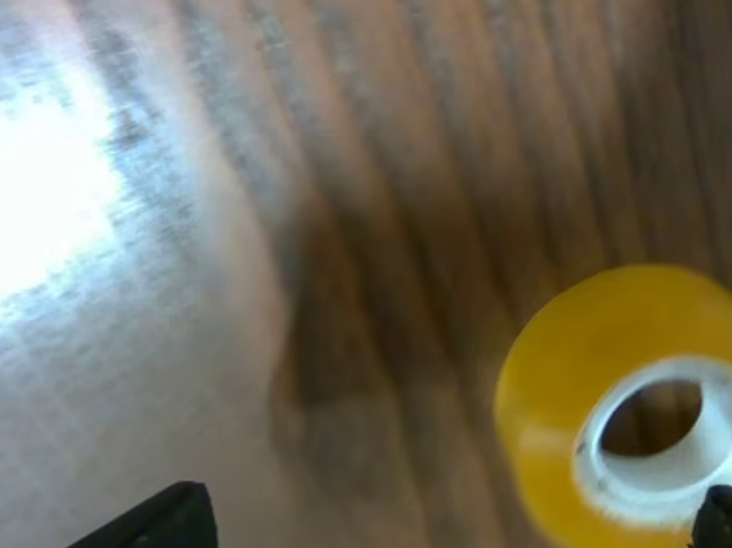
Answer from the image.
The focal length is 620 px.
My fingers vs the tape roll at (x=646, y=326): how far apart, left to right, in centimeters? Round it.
3 cm right
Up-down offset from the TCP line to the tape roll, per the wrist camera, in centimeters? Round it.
2 cm up
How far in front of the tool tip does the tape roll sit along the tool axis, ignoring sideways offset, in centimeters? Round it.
Approximately 2 cm
